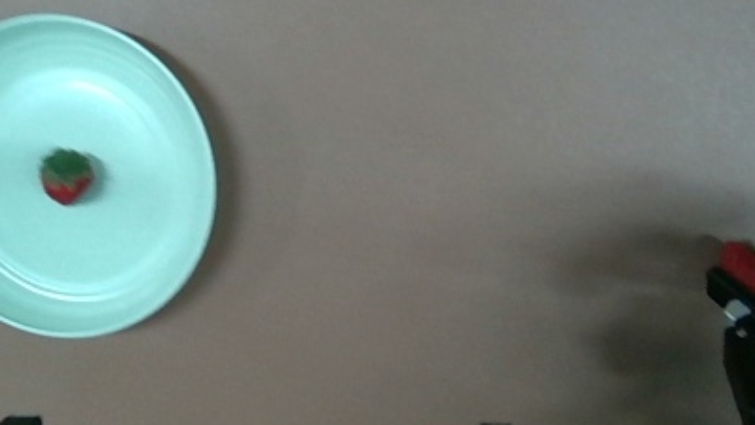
If this photo were mirrored side-to-side, on which side of centre would the pale mint-green plate at 33,84 be: right or left?
right
For the sentence 'the pale mint-green plate at 33,84 is ___ than the small red strawberry at 67,173', which word would give a correct statement, bigger or smaller?
bigger
